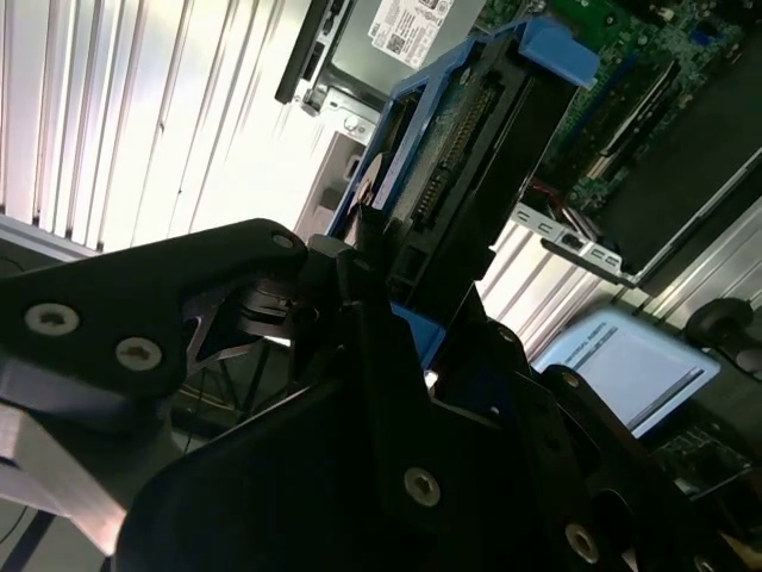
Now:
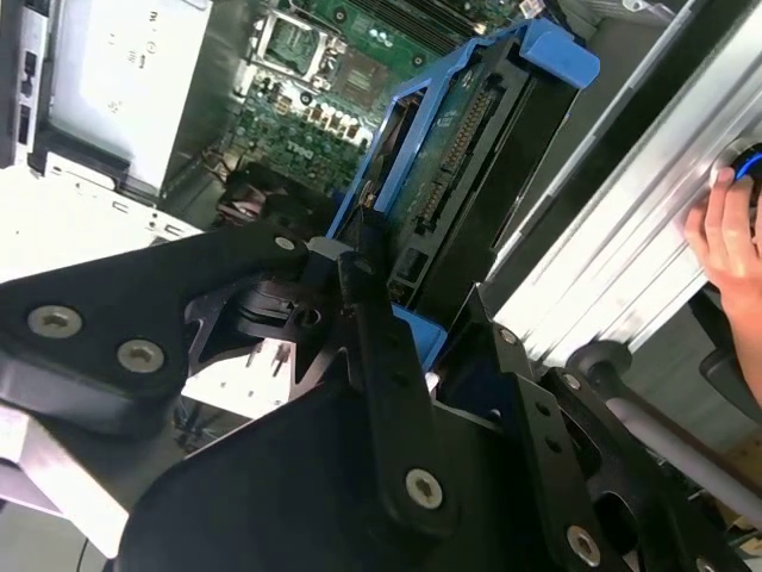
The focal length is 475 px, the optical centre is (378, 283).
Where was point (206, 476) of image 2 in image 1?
on the gripper
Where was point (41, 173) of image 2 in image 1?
[317, 110]
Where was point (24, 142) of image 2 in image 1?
[308, 79]
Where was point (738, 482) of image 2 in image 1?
out of view
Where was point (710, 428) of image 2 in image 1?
[746, 413]
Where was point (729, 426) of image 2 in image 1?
out of view
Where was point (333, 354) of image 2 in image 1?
on the gripper
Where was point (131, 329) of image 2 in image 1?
on the gripper
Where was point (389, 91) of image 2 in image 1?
hidden
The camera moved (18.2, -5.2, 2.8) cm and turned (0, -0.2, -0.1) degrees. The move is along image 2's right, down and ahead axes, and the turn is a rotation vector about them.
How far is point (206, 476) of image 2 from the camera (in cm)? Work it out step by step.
Match in image 1: it moves with the camera, so can't triangulate
Depth ≈ 6.0 cm
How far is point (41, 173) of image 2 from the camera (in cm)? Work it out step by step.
Match in image 1: (317, 110)
Lens distortion: small
With the camera's turn undone = (317, 110) rotated by (0, 0.2, 0.1) degrees = (319, 110)
Disparity in x = 319 − 41 = 278 px
Pixels from centre = 319 − 378 = -59 px
Depth = (focal length × move right − pixels from centre × move ahead) / disparity = (475 × 18.2 − (-59) × 2.8) / 278 = (8645 − (-165.2)) / 278 = 8810.2 / 278 = 31.7 cm
